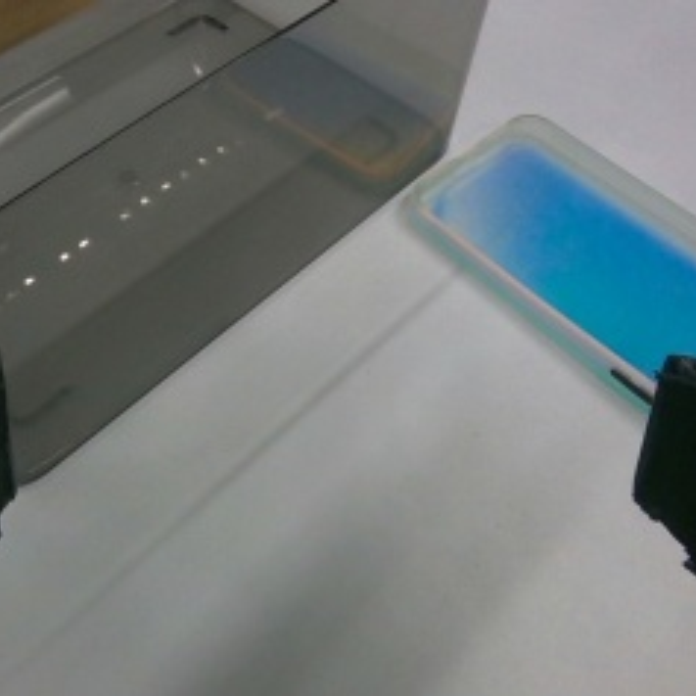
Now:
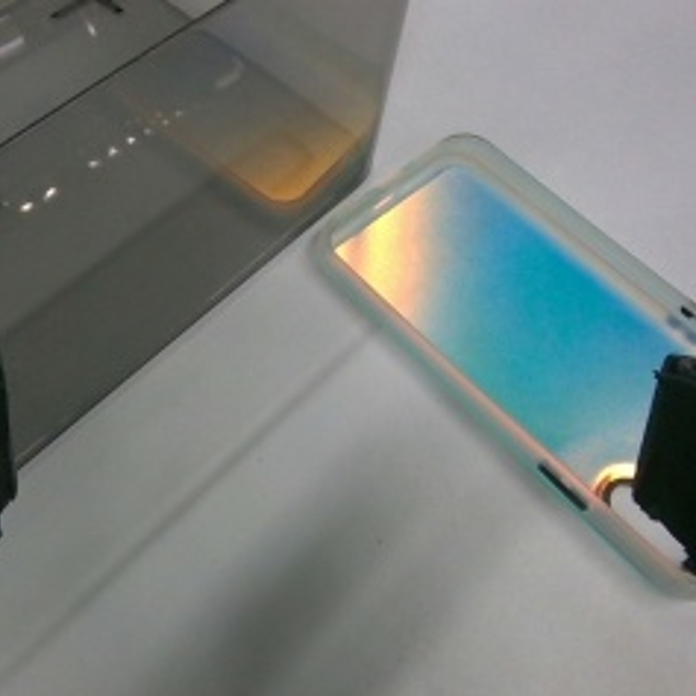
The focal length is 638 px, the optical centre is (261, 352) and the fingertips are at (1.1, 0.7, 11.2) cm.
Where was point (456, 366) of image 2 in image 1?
[536, 294]
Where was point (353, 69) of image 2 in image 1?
[432, 69]
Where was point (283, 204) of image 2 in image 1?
[374, 175]
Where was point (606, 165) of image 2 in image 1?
[654, 139]
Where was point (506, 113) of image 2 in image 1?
[564, 99]
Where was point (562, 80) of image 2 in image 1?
[611, 72]
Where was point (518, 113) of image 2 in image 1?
[574, 98]
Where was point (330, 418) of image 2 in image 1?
[422, 343]
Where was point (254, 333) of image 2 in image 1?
[355, 275]
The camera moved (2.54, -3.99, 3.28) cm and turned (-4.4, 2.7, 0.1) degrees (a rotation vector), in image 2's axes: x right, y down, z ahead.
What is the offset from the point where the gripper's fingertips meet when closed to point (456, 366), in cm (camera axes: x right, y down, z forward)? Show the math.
In image 1: (536, 294)
Lens distortion: small
Without the rotation = (536, 294) rotated by (4.4, -2.7, -0.1) degrees = (503, 245)
Parallax in y = 245 - 366 = -121 px
Pixels from centre = 245 - 352 = -107 px
Depth = (focal length * move down - pixels from centre * move ahead) / parallax = (638 * (-3.99) - (-107) * 3.28) / (-121) = (-2545.62 - (-350.96)) / (-121) = -2194.66 / (-121) = 18.1 cm
Right of the camera = (x - centre x) * depth / focal length = (456 - 261) * 18.1 / 638 = 5.5 cm
Down from the camera = (y - centre y) * depth / focal length = (366 - 352) * 18.1 / 638 = 0.4 cm
From the fingertips = (right, down, depth) - fingertips = (5.5, 0.4, 18.1) - (1.1, 0.7, 11.2) = (4.4, -0.3, 6.9) cm
Between the fingers? no
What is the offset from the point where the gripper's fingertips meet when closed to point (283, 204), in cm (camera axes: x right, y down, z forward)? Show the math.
In image 1: (374, 175)
Lens distortion: small
Without the rotation = (374, 175) rotated by (4.4, -2.7, -0.1) degrees = (345, 122)
Parallax in y = 122 - 204 = -82 px
Pixels from centre = 122 - 352 = -230 px
Depth = (focal length * move down - pixels from centre * move ahead) / parallax = (638 * (-3.99) - (-230) * 3.28) / (-82) = (-2545.62 - (-754.4)) / (-82) = -1791.22 / (-82) = 21.8 cm
Right of the camera = (x - centre x) * depth / focal length = (283 - 261) * 21.8 / 638 = 0.8 cm
Down from the camera = (y - centre y) * depth / focal length = (204 - 352) * 21.8 / 638 = -5.1 cm
From the fingertips = (right, down, depth) - fingertips = (0.8, -5.1, 21.8) - (1.1, 0.7, 11.2) = (-0.3, -5.8, 10.6) cm
Between the fingers? no
